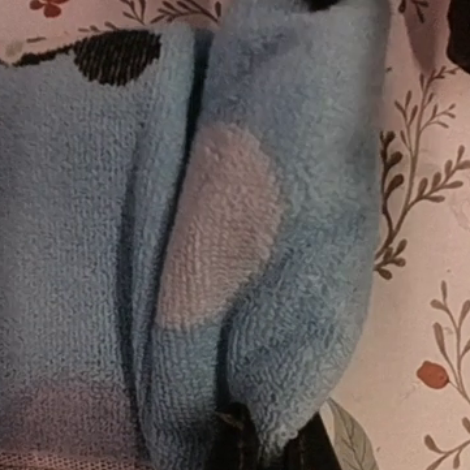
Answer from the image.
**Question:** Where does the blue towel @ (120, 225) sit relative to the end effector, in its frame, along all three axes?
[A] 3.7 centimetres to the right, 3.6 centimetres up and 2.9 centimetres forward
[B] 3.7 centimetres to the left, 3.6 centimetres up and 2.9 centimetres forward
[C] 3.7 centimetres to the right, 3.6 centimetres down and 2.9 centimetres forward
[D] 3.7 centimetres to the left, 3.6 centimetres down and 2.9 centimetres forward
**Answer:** B

